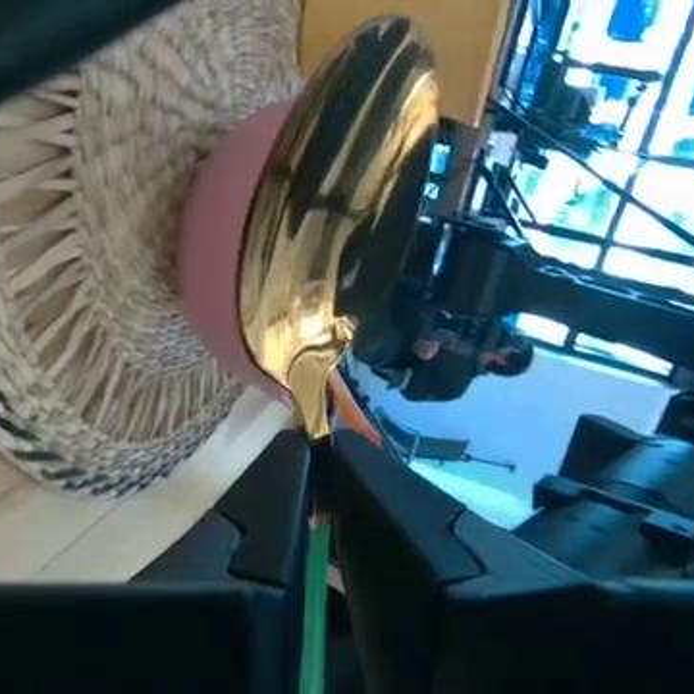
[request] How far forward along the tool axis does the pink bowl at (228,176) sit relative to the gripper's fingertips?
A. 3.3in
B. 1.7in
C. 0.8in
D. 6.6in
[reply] D
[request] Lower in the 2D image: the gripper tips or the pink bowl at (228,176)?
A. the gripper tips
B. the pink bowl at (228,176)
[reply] A
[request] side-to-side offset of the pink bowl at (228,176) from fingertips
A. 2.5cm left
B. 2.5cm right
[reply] A
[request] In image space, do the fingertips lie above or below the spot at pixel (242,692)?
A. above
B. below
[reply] A
